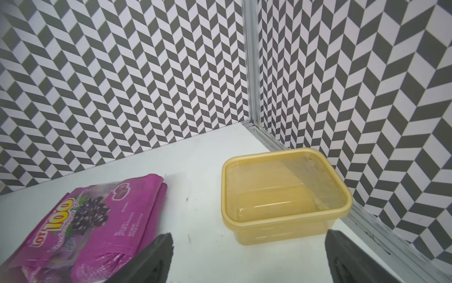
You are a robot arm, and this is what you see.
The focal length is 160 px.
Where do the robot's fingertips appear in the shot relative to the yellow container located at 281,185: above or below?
below

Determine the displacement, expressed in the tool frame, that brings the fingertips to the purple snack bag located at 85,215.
left: 8.8 inches, then down: 3.9 inches, then forward: 4.0 inches

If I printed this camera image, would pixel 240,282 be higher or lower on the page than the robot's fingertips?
lower

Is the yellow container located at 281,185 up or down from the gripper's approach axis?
down

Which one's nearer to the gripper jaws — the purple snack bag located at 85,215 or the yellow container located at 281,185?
the yellow container

